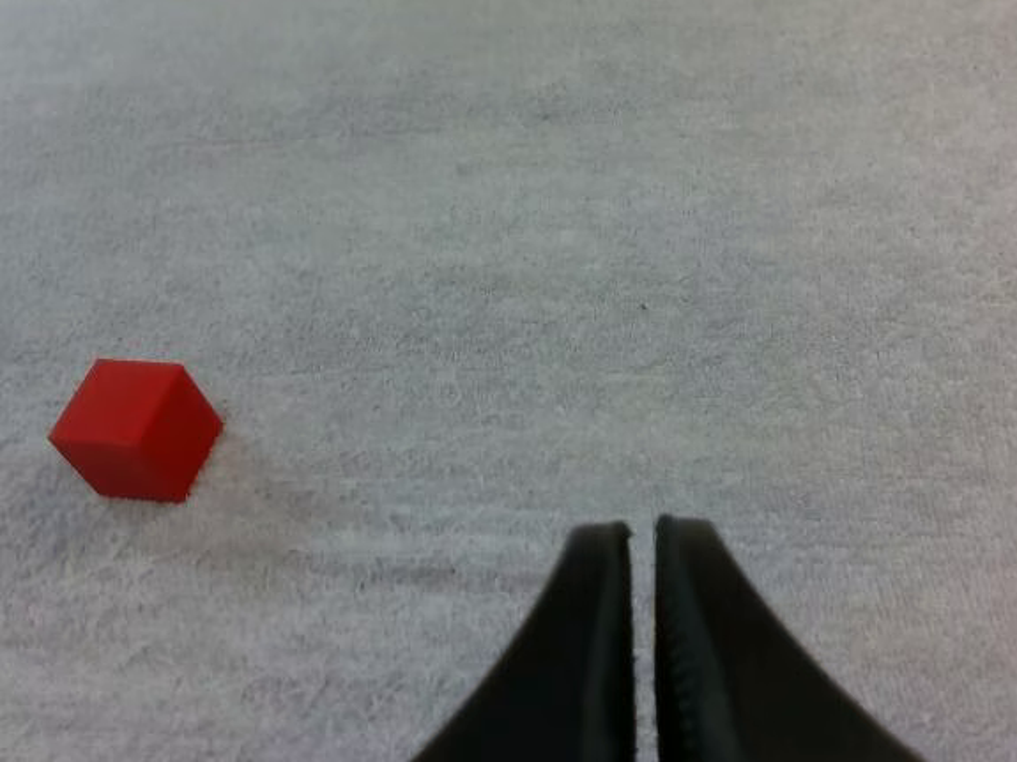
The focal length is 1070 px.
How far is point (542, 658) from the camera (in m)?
0.085
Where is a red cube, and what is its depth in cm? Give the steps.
Position in the image: (135, 430)
Opposite edges: (104, 493), (169, 363)
Apparent span = sqrt((169 - 104)^2 + (493 - 363)^2) = 145 px
Real span ≈ 5.7 cm
Distance from the camera = focal length * real span / apparent span = 1070 * 5.7 / 145 = 42.1 cm
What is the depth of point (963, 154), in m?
0.479
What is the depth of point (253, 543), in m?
0.398
